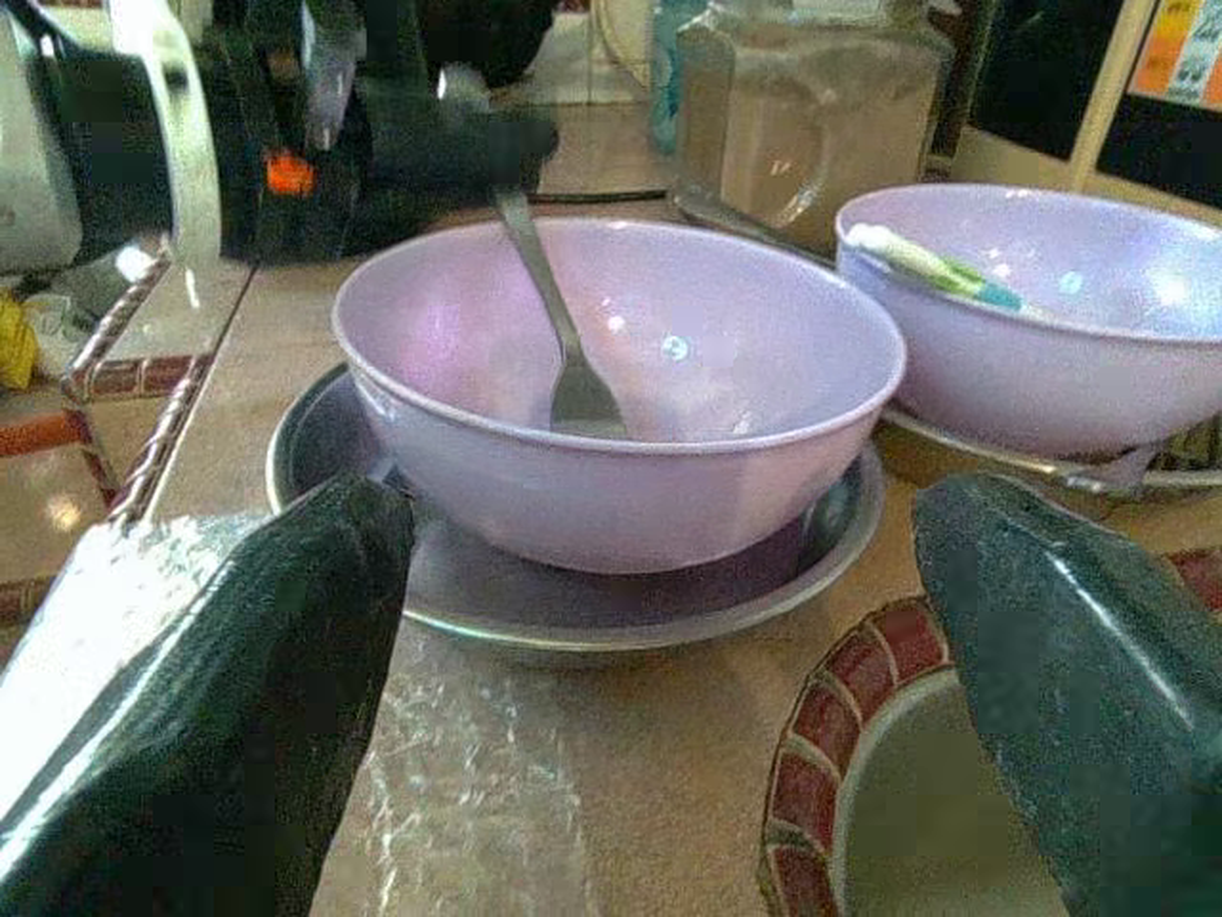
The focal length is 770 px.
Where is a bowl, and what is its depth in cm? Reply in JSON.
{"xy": [753, 371], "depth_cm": 22.9}
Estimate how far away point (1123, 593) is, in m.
0.066
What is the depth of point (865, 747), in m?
0.177
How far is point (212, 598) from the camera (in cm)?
6.5
